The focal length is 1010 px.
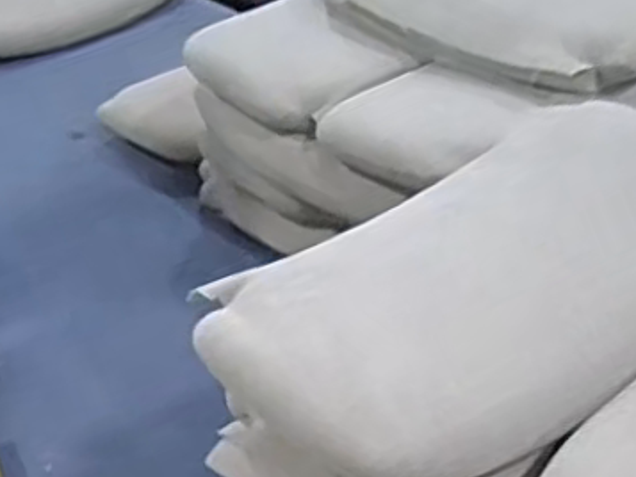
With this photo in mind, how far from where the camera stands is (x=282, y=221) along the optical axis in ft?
3.726

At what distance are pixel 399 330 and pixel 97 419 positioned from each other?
0.441m

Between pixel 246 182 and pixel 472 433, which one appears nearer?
pixel 472 433

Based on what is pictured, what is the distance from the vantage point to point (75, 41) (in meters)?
1.674

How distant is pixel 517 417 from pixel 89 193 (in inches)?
32.17

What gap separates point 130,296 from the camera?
1.123 meters

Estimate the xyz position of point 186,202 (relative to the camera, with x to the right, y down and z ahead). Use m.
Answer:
(-0.164, -0.045, 1.266)

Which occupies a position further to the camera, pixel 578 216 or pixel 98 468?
pixel 98 468

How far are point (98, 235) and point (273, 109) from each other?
0.937 feet

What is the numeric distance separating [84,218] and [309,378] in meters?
0.728

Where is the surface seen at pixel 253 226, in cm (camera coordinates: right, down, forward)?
(-7.6, -1.3, 119.6)

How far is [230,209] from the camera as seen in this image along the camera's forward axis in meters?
1.224

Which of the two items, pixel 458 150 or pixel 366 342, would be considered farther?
pixel 458 150

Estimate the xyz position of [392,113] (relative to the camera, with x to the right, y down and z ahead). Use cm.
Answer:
(7.4, -12.3, 101.3)

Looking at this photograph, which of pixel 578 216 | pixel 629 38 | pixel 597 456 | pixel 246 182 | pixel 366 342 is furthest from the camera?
pixel 246 182

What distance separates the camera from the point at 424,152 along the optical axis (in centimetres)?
95.1

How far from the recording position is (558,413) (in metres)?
0.616

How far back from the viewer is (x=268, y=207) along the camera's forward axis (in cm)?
114.8

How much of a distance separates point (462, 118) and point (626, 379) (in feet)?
1.270

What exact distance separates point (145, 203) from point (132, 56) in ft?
1.348

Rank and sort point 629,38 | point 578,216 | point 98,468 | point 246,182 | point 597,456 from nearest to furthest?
point 597,456 < point 578,216 < point 98,468 < point 629,38 < point 246,182

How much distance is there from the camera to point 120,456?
36.62 inches

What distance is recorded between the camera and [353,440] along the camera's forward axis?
564 millimetres
